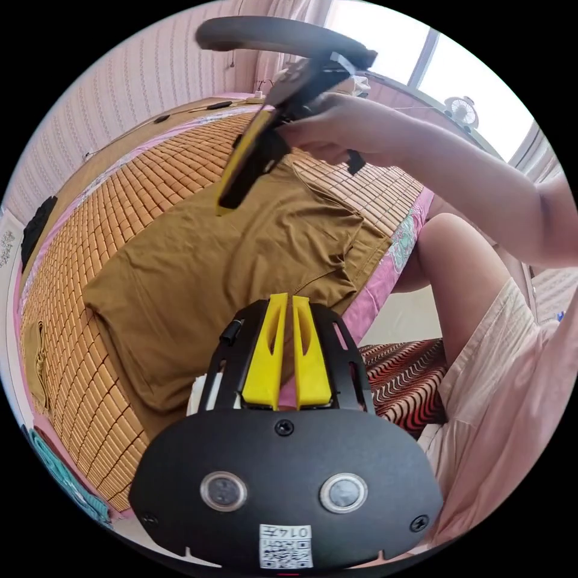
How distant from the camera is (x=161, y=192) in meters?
0.32

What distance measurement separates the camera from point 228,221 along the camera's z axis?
287 millimetres

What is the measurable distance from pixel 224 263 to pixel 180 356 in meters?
0.16

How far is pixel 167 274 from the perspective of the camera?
0.24 metres

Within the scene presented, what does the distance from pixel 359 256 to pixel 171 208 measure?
0.41 m

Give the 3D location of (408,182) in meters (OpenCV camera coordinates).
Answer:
(0.452, -0.430, 0.474)

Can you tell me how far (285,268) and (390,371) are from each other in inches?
14.96

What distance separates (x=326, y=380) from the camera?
0.219ft

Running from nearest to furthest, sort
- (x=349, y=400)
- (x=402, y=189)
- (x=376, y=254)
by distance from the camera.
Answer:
(x=349, y=400) → (x=376, y=254) → (x=402, y=189)

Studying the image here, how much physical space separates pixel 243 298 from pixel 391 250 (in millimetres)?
328

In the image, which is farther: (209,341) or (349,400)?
(209,341)

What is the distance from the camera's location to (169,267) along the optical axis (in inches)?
9.71

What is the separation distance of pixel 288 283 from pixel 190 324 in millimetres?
163

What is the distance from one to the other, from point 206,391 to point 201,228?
0.980 ft

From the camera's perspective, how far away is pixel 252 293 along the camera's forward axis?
0.25 m

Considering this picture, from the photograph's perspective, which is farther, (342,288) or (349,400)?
(342,288)

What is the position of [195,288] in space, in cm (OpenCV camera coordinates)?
(-15.0, -1.0, 24.1)

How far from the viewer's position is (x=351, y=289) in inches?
10.88

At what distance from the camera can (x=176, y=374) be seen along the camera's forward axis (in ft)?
0.63

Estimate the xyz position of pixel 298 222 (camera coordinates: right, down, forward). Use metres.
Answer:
(0.014, -0.138, 0.308)

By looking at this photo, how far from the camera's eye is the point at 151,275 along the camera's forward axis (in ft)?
0.78

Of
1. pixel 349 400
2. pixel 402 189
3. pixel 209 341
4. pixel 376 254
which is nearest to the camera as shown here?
pixel 349 400

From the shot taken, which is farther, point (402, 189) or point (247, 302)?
point (402, 189)
